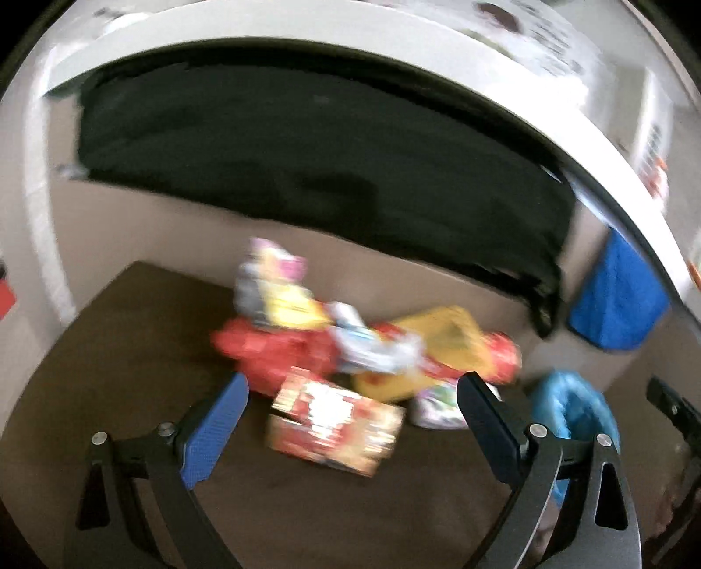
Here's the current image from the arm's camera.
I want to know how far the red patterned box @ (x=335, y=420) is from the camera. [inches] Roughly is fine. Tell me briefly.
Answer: Estimated at 7 inches.
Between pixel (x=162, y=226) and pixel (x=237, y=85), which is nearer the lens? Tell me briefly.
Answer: Should be pixel (x=237, y=85).
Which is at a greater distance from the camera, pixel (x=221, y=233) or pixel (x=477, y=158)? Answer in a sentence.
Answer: Pixel (x=221, y=233) is more distant.
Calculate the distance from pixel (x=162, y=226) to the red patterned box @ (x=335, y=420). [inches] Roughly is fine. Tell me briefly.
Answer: Looks like 12 inches.
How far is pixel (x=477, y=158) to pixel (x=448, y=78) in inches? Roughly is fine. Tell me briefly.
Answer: Close to 3 inches.
